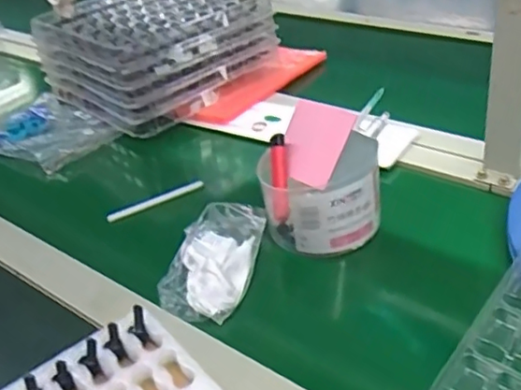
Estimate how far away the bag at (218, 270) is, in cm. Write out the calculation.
Endpoints: (247, 205), (187, 322)
True size ≈ 11.8 cm
Size in the image = √((247 - 187)² + (322 - 205)²) = 131 px
Focal length ≈ 610 px
Distance from the camera = focal length · true size / size in the image = 610 · 11.8 / 131 = 54.9 cm
